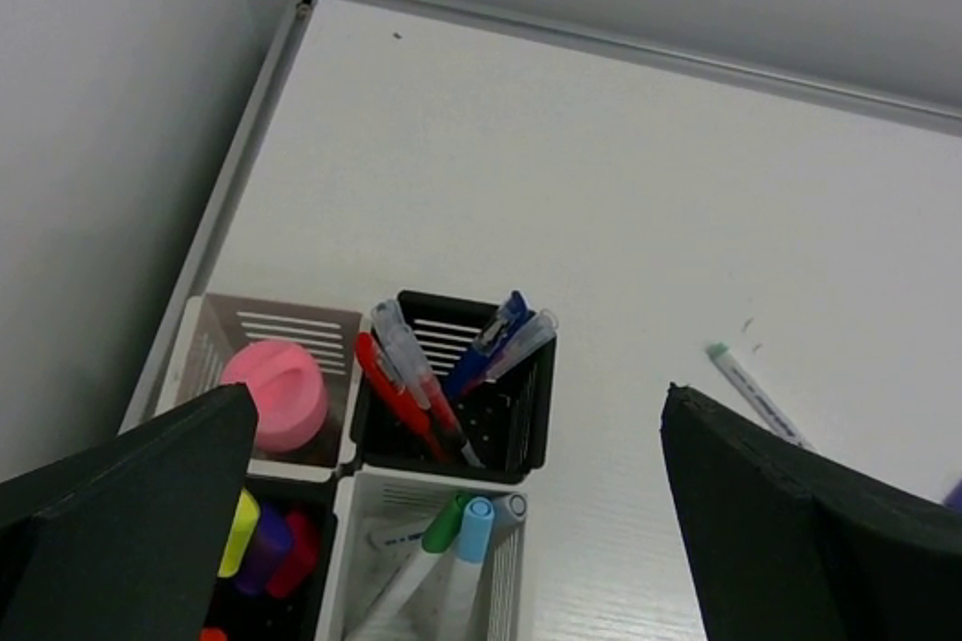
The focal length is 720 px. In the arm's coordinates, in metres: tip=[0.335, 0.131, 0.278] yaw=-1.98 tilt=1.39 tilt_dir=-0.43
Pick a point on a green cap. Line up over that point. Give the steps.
Green cap: pixel (442, 532)
Going straight down, the gripper lands at: (424, 572)
Offset right in the picture ≈ 0.007 m
Offset up in the picture ≈ 0.014 m
Picture right, in the arm's axes = (cos(yaw), sin(yaw)) = (cos(-1.98), sin(-1.98)) = (-0.398, -0.917)
Picture up, in the arm's axes = (-sin(yaw), cos(yaw)) = (0.917, -0.398)
Move = offset right × picture right + offset up × picture up = 0.007 × (-0.398, -0.917) + 0.014 × (0.917, -0.398) = (0.010, -0.012) m
New position = tip + move = (0.335, 0.131) + (0.010, -0.012) = (0.345, 0.119) m
Length of the move = √(0.010² + (-0.012)²) = 0.016 m
Already lined up (within 0.02 m)? 0.016 < 0.02, so yes
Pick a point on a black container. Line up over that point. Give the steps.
Black container: pixel (486, 417)
Going straight down, the gripper lands at: (424, 572)
Offset right in the picture ≈ 0.035 m
Offset up in the picture ≈ 0.100 m
Picture right, in the arm's axes = (cos(yaw), sin(yaw)) = (cos(-1.98), sin(-1.98)) = (-0.398, -0.917)
Picture up, in the arm's axes = (-sin(yaw), cos(yaw)) = (0.917, -0.398)
Move = offset right × picture right + offset up × picture up = 0.035 × (-0.398, -0.917) + 0.100 × (0.917, -0.398) = (0.078, -0.072) m
New position = tip + move = (0.335, 0.131) + (0.078, -0.072) = (0.413, 0.059) m
Length of the move = √(0.078² + (-0.072)²) = 0.106 m
Already lined up (within 0.02 m)? 0.106 ≥ 0.02, so no
